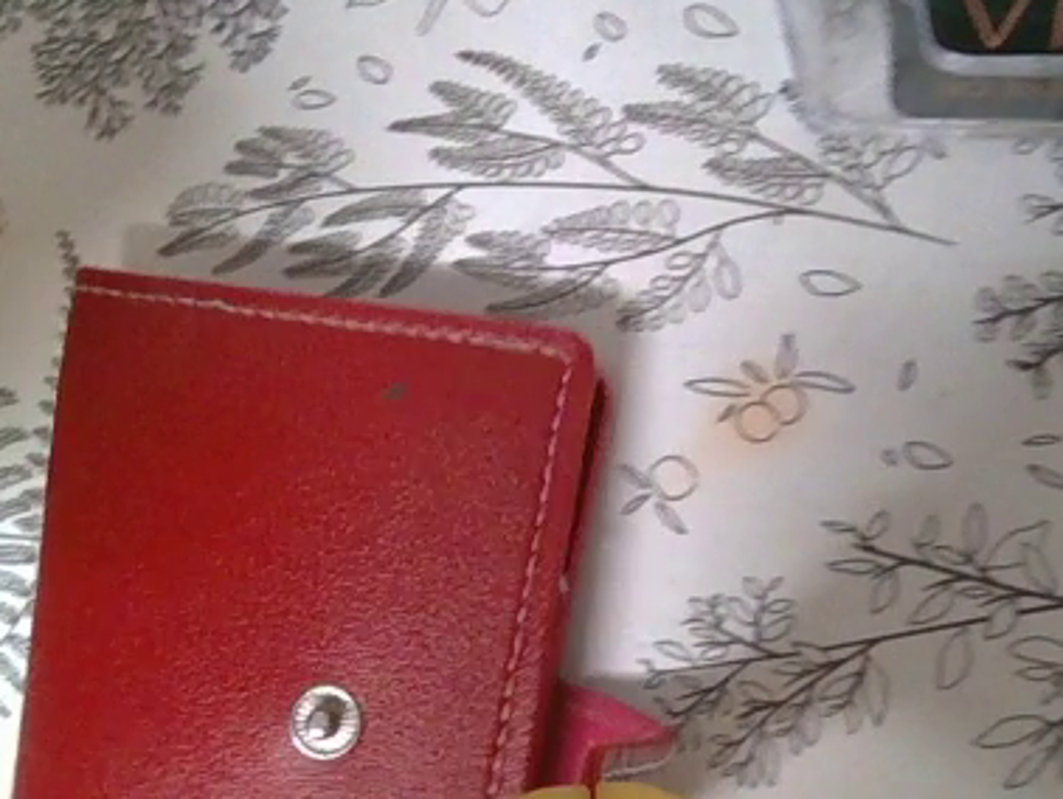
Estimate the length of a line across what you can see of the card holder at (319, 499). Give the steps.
True size ≈ 8.7 cm
Edges: (29, 667), (668, 741)
Size in pixels = √((668 - 29)² + (741 - 667)²) = 643 px
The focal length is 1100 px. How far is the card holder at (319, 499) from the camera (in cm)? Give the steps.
Distance from the camera = focal length · true size / size in pixels = 1100 · 8.7 / 643 = 14.9 cm
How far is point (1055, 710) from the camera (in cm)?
12.4
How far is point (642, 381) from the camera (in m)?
0.140
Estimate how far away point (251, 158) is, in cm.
16.0
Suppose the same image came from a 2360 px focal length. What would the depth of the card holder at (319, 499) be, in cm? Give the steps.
Distance from the camera = focal length · true size / size in pixels = 2360 · 8.7 / 643 = 31.9 cm
